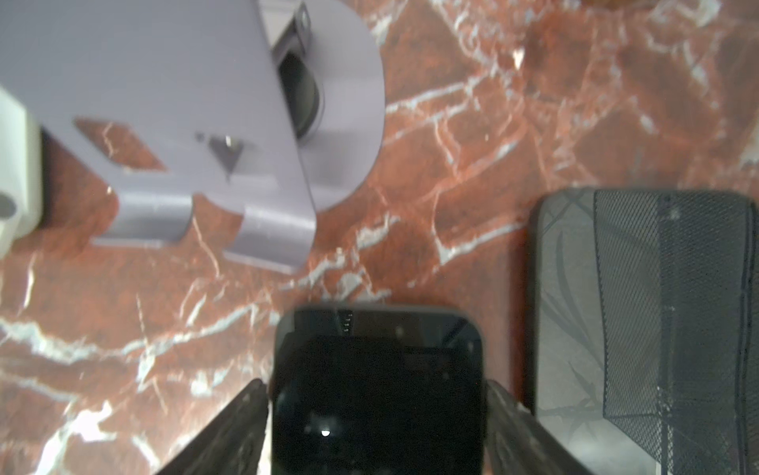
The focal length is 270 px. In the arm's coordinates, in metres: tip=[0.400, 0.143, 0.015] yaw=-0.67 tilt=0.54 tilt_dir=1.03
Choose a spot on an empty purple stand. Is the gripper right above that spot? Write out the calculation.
Empty purple stand: pixel (185, 82)
Going straight down, the gripper lands at: (366, 392)
Offset right in the image ≈ -0.026 m
Offset up in the image ≈ 0.071 m
Image right, in the arm's axes = (cos(yaw), sin(yaw)) = (cos(-0.67), sin(-0.67)) = (0.784, -0.621)
Image up, in the arm's axes = (-sin(yaw), cos(yaw)) = (0.621, 0.784)
Move = offset right × image right + offset up × image up = -0.026 × (0.784, -0.621) + 0.071 × (0.621, 0.784) = (0.024, 0.072) m
New position = tip + move = (0.400, 0.143) + (0.024, 0.072) = (0.424, 0.215) m
Distance to move = √(0.024² + 0.072²) = 0.076 m
Lined up (within 0.02 m)? 0.076 ≥ 0.02, so no
